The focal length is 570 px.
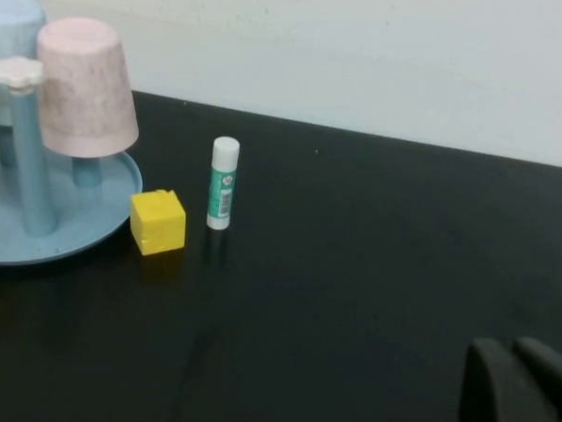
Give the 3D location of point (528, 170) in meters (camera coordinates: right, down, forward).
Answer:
(0.249, -0.041, 0.580)

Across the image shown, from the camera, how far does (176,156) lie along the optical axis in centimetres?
50.2

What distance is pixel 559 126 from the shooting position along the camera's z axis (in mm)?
577

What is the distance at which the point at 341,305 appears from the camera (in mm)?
397

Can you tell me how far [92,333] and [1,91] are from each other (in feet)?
0.530

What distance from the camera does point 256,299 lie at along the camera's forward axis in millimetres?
389

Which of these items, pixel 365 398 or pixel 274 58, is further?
pixel 274 58

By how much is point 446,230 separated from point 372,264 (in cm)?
8.8

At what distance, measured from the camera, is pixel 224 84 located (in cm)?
58.0

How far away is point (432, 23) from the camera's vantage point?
528 millimetres

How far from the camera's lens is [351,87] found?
572 mm

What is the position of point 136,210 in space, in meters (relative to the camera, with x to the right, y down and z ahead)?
(-0.100, -0.001, 0.392)

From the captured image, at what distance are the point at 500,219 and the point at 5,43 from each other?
0.411 metres

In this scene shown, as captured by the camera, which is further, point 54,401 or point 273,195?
point 273,195

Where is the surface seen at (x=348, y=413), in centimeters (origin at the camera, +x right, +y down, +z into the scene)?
(4.0, 11.9, 33.4)

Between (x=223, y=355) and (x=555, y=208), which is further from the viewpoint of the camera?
(x=555, y=208)

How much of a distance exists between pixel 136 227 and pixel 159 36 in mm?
239

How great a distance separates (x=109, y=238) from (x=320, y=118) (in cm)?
27.4

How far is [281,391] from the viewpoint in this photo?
0.337 metres

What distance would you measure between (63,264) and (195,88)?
26.5 centimetres

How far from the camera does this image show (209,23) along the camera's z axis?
543 mm
